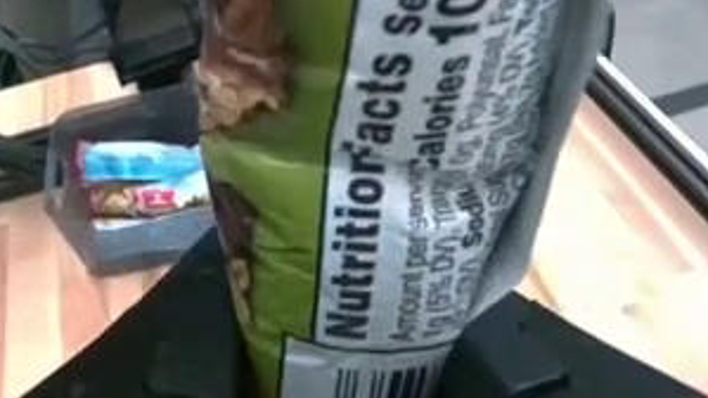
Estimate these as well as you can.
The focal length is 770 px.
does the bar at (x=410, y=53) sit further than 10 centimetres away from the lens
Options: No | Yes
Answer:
No
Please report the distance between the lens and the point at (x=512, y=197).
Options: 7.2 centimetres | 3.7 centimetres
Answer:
7.2 centimetres
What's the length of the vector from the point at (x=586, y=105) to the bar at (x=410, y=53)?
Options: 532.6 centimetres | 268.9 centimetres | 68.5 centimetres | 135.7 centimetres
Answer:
68.5 centimetres
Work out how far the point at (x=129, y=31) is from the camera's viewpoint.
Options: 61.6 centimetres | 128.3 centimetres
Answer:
61.6 centimetres
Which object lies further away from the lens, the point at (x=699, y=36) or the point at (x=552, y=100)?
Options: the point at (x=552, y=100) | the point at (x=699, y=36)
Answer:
the point at (x=699, y=36)
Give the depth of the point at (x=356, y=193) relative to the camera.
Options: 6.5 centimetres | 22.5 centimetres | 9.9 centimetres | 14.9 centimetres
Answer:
6.5 centimetres
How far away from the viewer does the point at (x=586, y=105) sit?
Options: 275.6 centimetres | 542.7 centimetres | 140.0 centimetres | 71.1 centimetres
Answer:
71.1 centimetres
